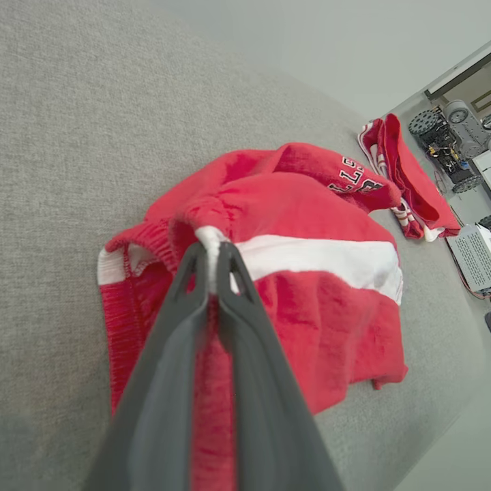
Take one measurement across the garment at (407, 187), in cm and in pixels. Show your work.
Real span ≈ 18.9 cm
Endpoints: (370, 122), (436, 237)
Span in the image = √((436 - 370)² + (237 - 122)²) = 133 px
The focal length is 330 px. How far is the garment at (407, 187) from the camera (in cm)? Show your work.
Distance from the camera = focal length · real span / span in the image = 330 · 18.9 / 133 = 46.9 cm
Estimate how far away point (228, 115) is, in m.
0.293
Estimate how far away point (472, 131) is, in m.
2.277
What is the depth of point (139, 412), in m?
0.056
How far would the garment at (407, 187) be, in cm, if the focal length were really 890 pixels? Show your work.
Distance from the camera = focal length · real span / span in the image = 890 · 18.9 / 133 = 126.5 cm
